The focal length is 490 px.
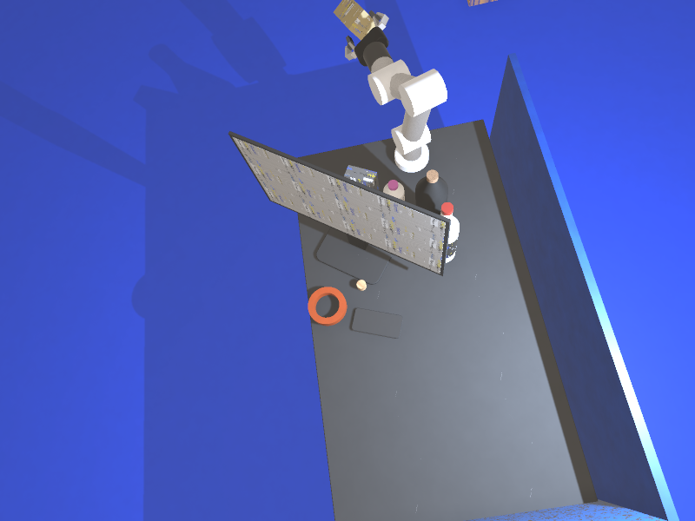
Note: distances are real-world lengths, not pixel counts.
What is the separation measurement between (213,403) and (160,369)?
0.312m

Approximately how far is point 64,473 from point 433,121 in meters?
2.396

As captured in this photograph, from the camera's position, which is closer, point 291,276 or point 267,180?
point 267,180

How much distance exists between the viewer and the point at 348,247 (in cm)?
154.0

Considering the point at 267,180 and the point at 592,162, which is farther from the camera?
the point at 592,162

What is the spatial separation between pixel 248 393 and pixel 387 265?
3.460 feet

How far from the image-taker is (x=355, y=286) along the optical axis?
150.4 centimetres

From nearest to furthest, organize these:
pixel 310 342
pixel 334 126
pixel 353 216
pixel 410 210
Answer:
1. pixel 410 210
2. pixel 353 216
3. pixel 310 342
4. pixel 334 126

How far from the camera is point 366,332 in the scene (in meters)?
1.442

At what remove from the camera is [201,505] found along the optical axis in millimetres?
2053

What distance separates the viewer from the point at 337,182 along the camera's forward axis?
1.131 m

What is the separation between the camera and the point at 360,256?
152.5 centimetres

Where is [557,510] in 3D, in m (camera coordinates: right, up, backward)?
(0.505, -0.602, -1.190)

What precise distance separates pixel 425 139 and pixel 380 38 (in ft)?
1.026

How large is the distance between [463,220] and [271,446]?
4.181 ft

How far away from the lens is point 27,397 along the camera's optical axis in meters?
2.327

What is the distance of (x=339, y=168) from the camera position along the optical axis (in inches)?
65.24

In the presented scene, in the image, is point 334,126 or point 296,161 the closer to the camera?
point 296,161

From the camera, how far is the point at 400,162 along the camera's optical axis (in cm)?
159.1

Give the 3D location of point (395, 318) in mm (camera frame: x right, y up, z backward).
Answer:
(141, -169, -1444)

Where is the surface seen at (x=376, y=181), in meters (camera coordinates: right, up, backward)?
(0.087, 0.235, -1.475)

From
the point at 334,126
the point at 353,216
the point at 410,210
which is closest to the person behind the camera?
the point at 410,210

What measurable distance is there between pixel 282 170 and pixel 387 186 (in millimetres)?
378
